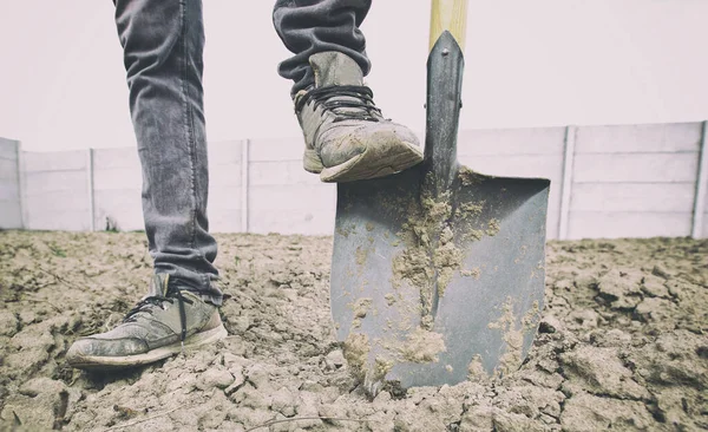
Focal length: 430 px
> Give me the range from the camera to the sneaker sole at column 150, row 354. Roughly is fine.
about 72 cm
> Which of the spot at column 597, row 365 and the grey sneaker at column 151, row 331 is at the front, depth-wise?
the spot at column 597, row 365
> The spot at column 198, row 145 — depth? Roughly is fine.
about 80 cm
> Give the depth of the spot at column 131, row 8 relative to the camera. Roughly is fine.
about 73 cm
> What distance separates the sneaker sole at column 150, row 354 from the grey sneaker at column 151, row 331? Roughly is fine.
about 4 cm
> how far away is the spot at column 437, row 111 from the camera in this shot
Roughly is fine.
about 72 cm
